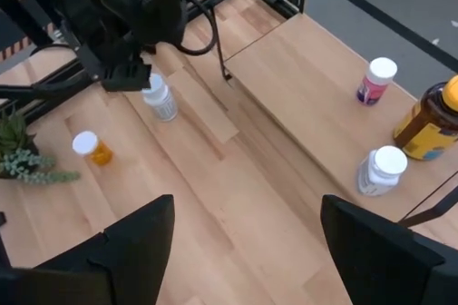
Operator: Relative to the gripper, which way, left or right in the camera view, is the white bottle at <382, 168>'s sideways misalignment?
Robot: right
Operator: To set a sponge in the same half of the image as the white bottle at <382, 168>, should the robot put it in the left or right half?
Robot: right
